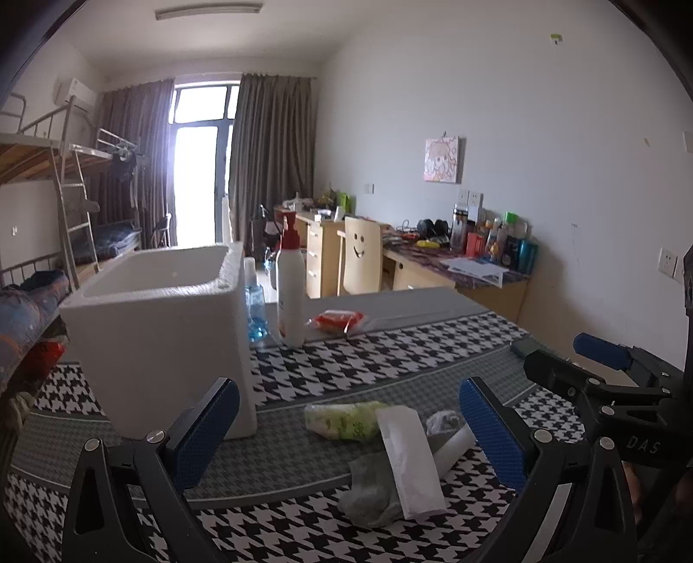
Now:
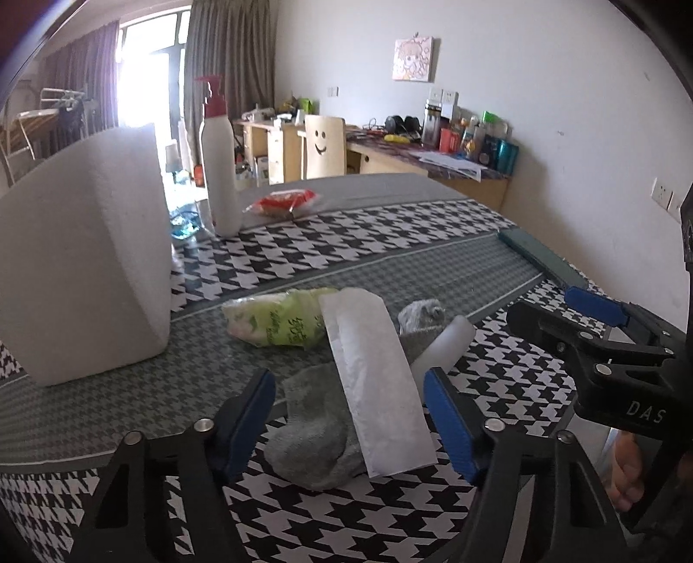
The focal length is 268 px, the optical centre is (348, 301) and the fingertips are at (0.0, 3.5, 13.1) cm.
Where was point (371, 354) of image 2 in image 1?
[410, 446]
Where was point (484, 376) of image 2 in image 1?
[484, 462]
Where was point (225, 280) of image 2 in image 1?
[297, 386]
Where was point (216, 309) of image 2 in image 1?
[293, 408]
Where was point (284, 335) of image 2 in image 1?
[350, 433]
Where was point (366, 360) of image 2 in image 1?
[407, 450]
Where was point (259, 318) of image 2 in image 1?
[332, 421]
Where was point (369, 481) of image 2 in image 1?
[402, 525]
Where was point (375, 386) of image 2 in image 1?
[412, 464]
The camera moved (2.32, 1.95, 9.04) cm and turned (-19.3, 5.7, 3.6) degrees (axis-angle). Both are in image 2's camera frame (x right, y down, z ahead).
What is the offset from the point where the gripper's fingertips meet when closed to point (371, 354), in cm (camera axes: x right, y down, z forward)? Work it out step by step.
Same point in image 1: (410, 446)
Lens distortion: too large to triangulate
Depth by eye ≈ 13.0 cm
Right of the camera = (x − centre x) × depth ÷ focal length = (371 − 348) × 13.0 ÷ 268 = 1.1 cm
Down from the camera = (y − centre y) × depth ÷ focal length = (354 − 301) × 13.0 ÷ 268 = 2.6 cm
From the fingertips = (right, down, depth) − fingertips = (1.1, 2.6, 13.0) − (0.0, 3.5, 13.1) = (1.1, -0.9, -0.1) cm
Between the fingers? yes
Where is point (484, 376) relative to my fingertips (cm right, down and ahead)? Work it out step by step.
Same point in image 1: (484, 462)
Lens distortion: too large to triangulate
Depth by eye ≈ 16.9 cm
Right of the camera ≈ 9.8 cm
Down from the camera ≈ 5.4 cm
From the fingertips = (right, down, depth) − fingertips = (9.8, 5.4, 16.9) − (0.0, 3.5, 13.1) = (9.8, 1.9, 3.8) cm
Between the fingers? no
